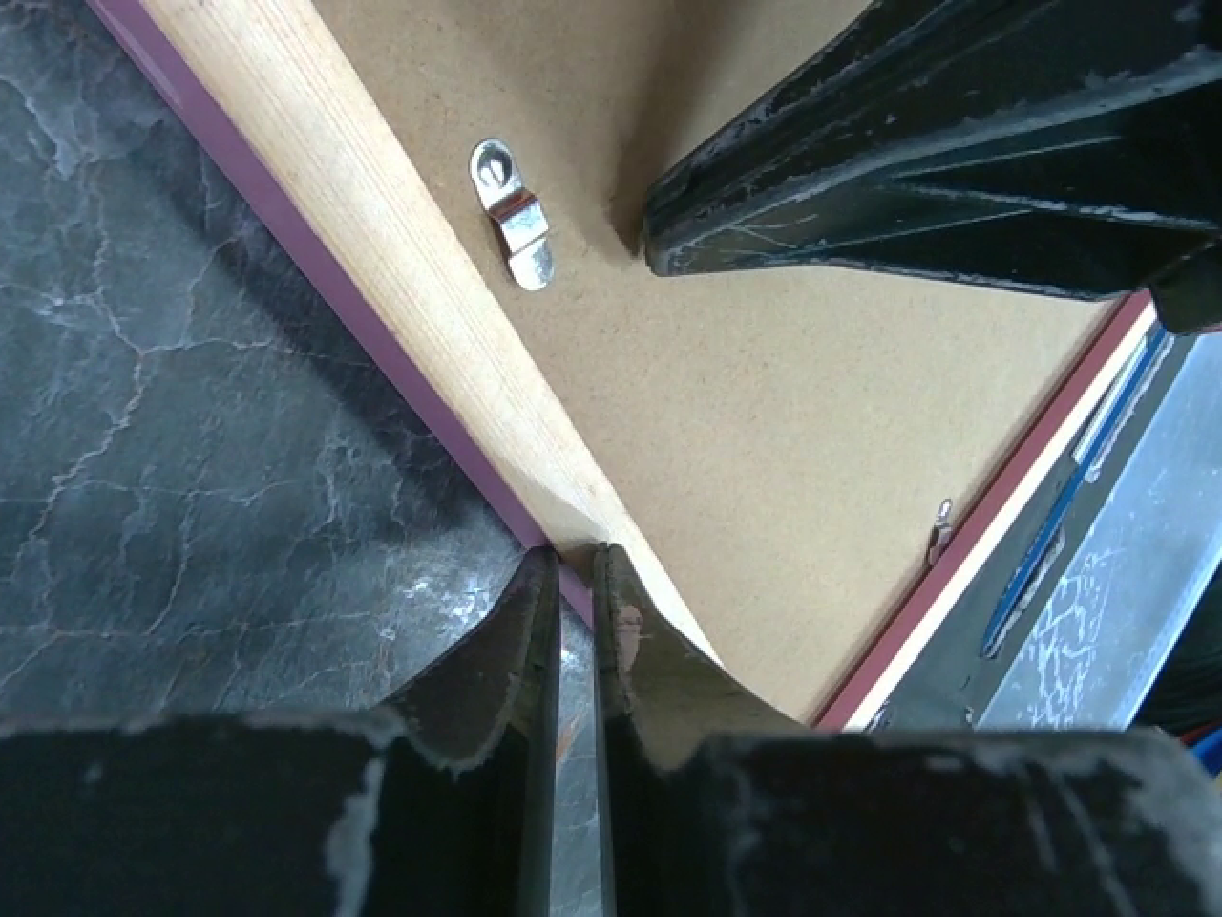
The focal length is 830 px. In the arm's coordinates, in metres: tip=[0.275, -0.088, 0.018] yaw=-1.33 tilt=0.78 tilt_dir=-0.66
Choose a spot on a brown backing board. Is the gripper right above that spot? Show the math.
Brown backing board: pixel (799, 402)
Where the gripper would land: (523, 530)
Gap right in the picture ≈ 0.071 m
Gap up in the picture ≈ 0.011 m
Picture right, in the arm's axes = (cos(yaw), sin(yaw)) = (cos(-1.33), sin(-1.33)) = (0.238, -0.971)
Picture up, in the arm's axes = (-sin(yaw), cos(yaw)) = (0.971, 0.238)
Move = gap right · picture right + gap up · picture up = 0.071 · (0.238, -0.971) + 0.011 · (0.971, 0.238) = (0.028, -0.066) m
Target = tip + move = (0.275, -0.088) + (0.028, -0.066) = (0.303, -0.154) m
Distance to move = √(0.028² + (-0.066)²) = 0.072 m
Lined up (within 0.02 m)? 0.072 ≥ 0.02, so no
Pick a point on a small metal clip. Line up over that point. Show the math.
Small metal clip: pixel (512, 205)
Where the gripper would land: (523, 530)
Gap right in the picture ≈ -0.007 m
Gap up in the picture ≈ 0.063 m
Picture right, in the arm's axes = (cos(yaw), sin(yaw)) = (cos(-1.33), sin(-1.33)) = (0.238, -0.971)
Picture up, in the arm's axes = (-sin(yaw), cos(yaw)) = (0.971, 0.238)
Move = gap right · picture right + gap up · picture up = -0.007 · (0.238, -0.971) + 0.063 · (0.971, 0.238) = (0.060, 0.022) m
Target = tip + move = (0.275, -0.088) + (0.060, 0.022) = (0.335, -0.066) m
Distance to move = √(0.060² + 0.022²) = 0.064 m
Lined up to begin with (within 0.02 m)? 0.064 ≥ 0.02, so no
